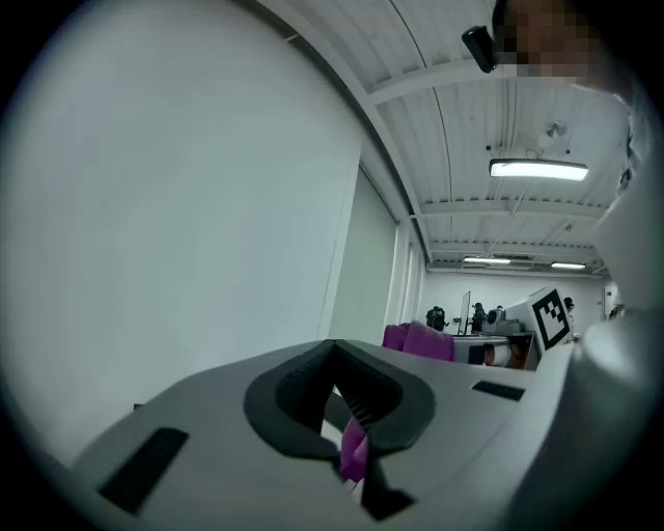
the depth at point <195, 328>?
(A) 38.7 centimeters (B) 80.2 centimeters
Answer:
(A)
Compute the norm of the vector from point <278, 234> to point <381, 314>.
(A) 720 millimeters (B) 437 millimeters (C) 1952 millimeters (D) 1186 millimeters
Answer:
(C)
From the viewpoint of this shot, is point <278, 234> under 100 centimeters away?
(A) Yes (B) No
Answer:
(A)
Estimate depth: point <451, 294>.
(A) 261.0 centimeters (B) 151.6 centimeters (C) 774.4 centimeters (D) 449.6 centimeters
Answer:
(D)
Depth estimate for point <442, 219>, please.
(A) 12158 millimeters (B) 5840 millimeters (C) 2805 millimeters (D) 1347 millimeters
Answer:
(C)
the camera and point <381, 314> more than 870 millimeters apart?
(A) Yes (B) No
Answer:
(A)
